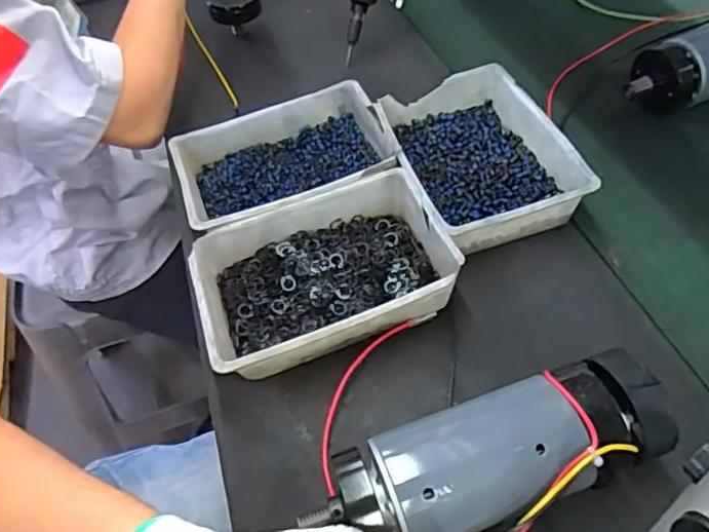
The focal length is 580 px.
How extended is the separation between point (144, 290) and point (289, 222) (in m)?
0.402

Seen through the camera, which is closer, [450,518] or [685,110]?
[450,518]

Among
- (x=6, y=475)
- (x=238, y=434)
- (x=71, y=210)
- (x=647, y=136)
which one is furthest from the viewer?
(x=71, y=210)

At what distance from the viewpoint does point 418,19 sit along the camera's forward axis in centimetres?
81.7

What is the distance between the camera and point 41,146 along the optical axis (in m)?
0.575

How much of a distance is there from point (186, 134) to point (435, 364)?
1.143 ft

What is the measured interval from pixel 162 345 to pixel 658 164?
1.218 m

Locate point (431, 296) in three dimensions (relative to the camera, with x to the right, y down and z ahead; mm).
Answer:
(59, 23, 451)

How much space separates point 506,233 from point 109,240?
523 mm

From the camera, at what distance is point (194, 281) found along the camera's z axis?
470 millimetres

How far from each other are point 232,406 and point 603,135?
468mm

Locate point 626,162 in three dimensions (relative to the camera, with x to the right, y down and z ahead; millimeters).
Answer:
(277, -105, 600)

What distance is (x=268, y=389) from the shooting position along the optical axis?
46.1cm

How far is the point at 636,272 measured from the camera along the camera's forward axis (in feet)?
1.643

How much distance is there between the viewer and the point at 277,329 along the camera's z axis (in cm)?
48.5

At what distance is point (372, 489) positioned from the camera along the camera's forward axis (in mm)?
350

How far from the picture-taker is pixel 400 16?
0.803 metres

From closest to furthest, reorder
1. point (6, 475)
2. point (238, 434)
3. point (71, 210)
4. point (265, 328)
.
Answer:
1. point (6, 475)
2. point (238, 434)
3. point (265, 328)
4. point (71, 210)

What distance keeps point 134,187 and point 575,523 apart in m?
0.645

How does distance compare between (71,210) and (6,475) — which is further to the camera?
(71,210)

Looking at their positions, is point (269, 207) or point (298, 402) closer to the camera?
point (298, 402)

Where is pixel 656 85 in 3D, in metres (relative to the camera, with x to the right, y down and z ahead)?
(0.313, -0.187, 0.612)

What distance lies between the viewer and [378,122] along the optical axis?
595 millimetres
